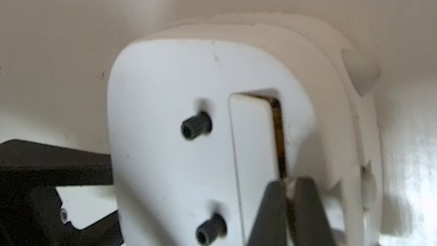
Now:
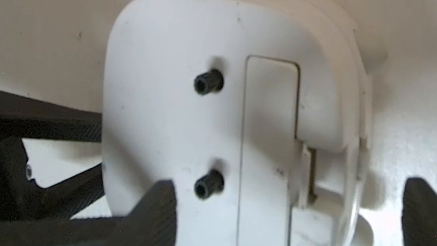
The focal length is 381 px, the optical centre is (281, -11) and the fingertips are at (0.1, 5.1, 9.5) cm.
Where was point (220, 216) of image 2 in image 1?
out of view
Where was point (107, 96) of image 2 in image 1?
[114, 144]
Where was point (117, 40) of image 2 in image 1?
[114, 90]
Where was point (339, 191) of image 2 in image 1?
[340, 228]
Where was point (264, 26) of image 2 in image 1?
[241, 63]
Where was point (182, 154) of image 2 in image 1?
[184, 199]
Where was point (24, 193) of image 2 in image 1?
[59, 237]
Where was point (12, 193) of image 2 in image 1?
[47, 238]
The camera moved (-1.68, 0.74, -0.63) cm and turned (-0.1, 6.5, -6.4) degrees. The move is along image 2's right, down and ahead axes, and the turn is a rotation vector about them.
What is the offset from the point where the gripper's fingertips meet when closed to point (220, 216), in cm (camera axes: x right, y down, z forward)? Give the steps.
Same point in image 1: out of view, so can't triangulate
Depth by eye ≈ 11.1 cm
Right of the camera ≈ -1.8 cm
Down from the camera ≈ 6.2 cm
Offset = (right, down, depth) - fingertips = (-1.8, 6.2, 11.1) - (0.1, 5.1, 9.5) = (-1.9, 1.1, 1.6) cm
Between the fingers? maybe
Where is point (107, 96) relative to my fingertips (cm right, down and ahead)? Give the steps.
Same point in image 1: (114, 144)
Lens distortion: small
With the camera's turn undone = (114, 144) rotated by (0.1, -6.5, 6.4) degrees = (42, 130)
Parallax in x = 42 - 107 = -65 px
Pixels from centre = 42 - 281 = -239 px
Depth = (focal length * move right - pixels from centre * move ahead) / parallax = (381 * (-1.68) - (-239) * (-0.63)) / (-65) = (-640.08 - 150.57) / (-65) = -790.65 / (-65) = 12.2 cm
Right of the camera ≈ -5.6 cm
Down from the camera ≈ 3.2 cm
Offset = (right, down, depth) - fingertips = (-5.6, 3.2, 12.2) - (0.1, 5.1, 9.5) = (-5.7, -1.9, 2.7) cm
Between the fingers? no
